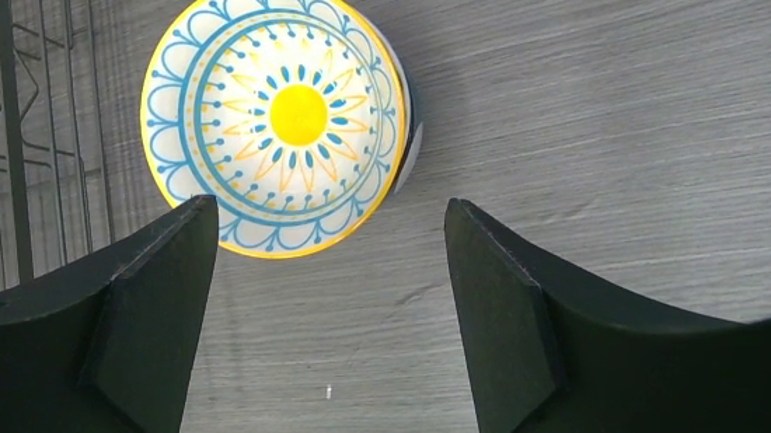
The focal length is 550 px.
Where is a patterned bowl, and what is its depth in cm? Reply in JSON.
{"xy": [275, 111], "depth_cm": 28.3}
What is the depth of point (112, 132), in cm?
41.6
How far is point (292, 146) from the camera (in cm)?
28.1
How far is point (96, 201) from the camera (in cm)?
41.6
